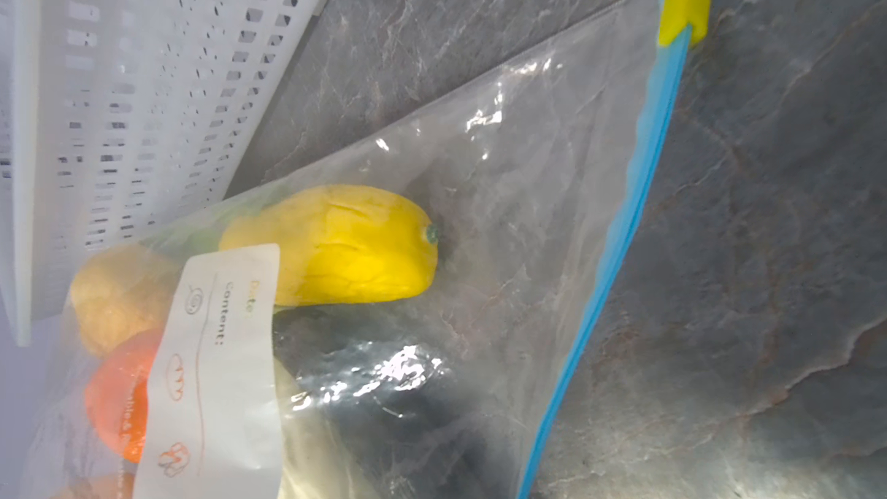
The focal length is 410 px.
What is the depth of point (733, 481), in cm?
12.1
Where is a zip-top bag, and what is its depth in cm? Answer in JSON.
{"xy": [514, 202], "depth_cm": 15.2}
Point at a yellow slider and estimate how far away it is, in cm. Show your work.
Pixel: (684, 7)
Endpoints: (662, 5), (709, 11)
Apparent span = sqrt((709 - 662)^2 + (11 - 5)^2) = 47 px
True span ≈ 1.2 cm
Depth = focal length * true span / apparent span = 410 * 1.2 / 47 = 10.5 cm
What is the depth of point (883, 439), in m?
0.100
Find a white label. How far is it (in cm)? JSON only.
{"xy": [207, 445], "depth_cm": 14.1}
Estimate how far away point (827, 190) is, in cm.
10.0
